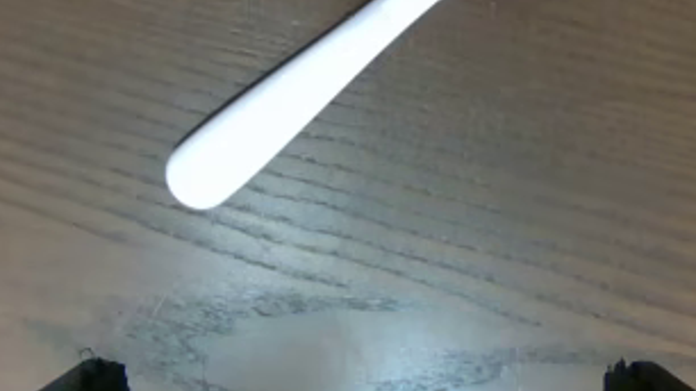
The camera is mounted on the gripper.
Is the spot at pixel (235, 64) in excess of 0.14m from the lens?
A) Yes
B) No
A
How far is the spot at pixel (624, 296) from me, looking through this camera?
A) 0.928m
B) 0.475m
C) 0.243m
C
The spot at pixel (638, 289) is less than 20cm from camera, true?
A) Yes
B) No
B
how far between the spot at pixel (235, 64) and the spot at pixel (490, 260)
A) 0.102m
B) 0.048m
A
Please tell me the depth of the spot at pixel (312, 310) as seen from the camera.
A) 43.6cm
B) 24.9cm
B
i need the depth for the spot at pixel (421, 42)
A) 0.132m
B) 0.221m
B
